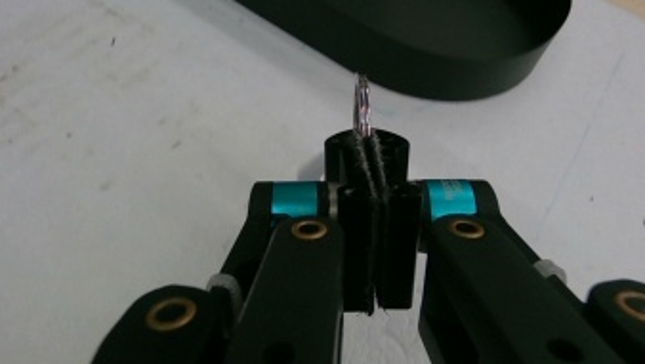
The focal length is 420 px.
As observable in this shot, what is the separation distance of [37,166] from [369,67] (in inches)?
6.00

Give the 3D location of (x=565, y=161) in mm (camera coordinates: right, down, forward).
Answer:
(121, -10, 203)

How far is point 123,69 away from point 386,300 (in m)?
0.17

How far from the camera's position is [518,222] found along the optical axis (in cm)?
18.0

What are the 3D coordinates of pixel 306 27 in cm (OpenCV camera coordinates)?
(-0.8, -8.0, 21.5)

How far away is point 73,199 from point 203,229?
5.2 centimetres

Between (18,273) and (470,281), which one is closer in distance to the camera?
(470,281)

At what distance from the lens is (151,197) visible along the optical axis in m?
0.17

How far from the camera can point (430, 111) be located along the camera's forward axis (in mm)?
209

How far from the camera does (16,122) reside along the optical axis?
17.7 cm

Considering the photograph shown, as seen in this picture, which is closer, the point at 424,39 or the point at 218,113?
the point at 218,113

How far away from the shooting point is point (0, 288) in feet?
0.47

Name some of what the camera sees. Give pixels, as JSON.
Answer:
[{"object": "small metal ring", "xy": [361, 103]}]

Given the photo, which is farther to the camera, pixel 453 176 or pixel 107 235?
pixel 453 176

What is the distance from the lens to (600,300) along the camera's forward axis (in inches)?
2.36

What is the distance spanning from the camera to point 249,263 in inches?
3.17

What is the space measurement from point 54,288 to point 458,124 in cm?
18.5

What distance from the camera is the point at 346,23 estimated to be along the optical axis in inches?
7.77
